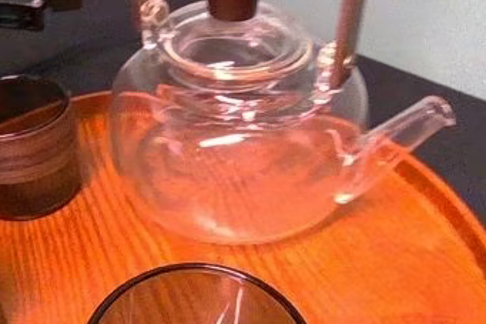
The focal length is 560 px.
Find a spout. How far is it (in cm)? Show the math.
Location: (401, 134)
Edges: (346, 176), (447, 101)
Size in the image = √((447 - 346)² + (176 - 101)²) = 126 px
Actual size ≈ 5.7 cm
Distance from the camera = focal length · actual size / size in the image = 560 · 5.7 / 126 = 25.3 cm
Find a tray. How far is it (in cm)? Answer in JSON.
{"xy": [404, 290], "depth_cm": 27.3}
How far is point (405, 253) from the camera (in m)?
0.292
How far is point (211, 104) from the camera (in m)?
0.268
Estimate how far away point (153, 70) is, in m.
0.289
